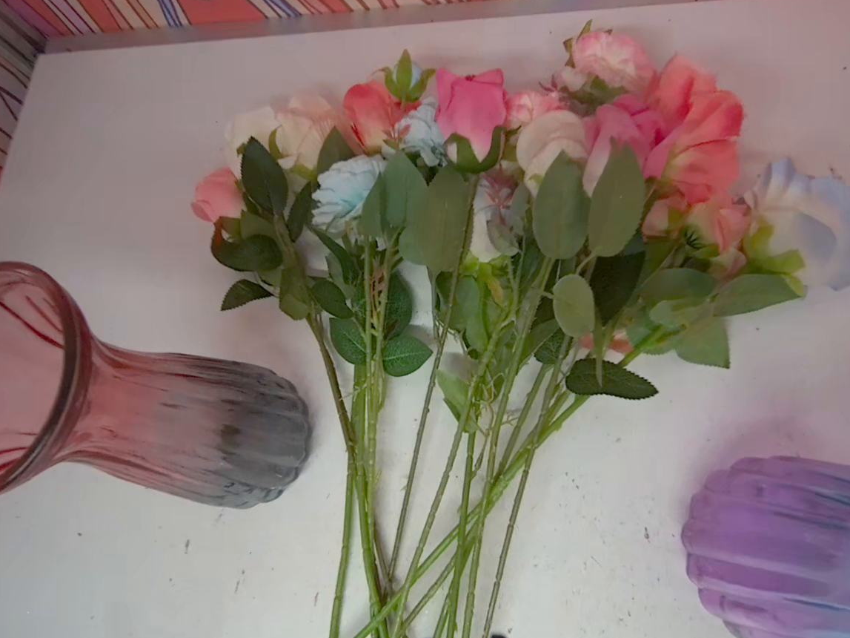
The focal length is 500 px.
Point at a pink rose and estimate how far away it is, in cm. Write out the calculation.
Position in the image: (470, 96)
Edges: (437, 113), (506, 113)
Size in pixels = 506 - 437 = 69 px
Actual size ≈ 4.6 cm
Depth = focal length × actual size / size in pixels = 500 × 4.6 / 69 = 33.3 cm
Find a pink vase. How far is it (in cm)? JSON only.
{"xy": [11, 395], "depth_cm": 24.8}
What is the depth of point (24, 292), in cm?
22.6
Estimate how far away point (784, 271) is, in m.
0.312
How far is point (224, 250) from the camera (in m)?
0.408
